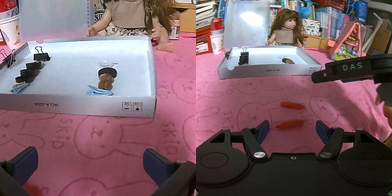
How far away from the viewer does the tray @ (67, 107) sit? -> Approximately 27.8 centimetres.
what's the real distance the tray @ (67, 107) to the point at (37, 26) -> Roughly 34.3 centimetres.
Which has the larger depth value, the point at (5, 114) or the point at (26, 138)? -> The more distant is the point at (5, 114).
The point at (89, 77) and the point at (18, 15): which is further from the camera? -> The more distant is the point at (18, 15).
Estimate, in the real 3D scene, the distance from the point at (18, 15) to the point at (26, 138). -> They're about 41.1 centimetres apart.
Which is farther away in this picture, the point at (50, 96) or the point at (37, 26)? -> The point at (37, 26) is the more distant one.
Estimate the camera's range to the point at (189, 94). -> That's 29.8 centimetres.
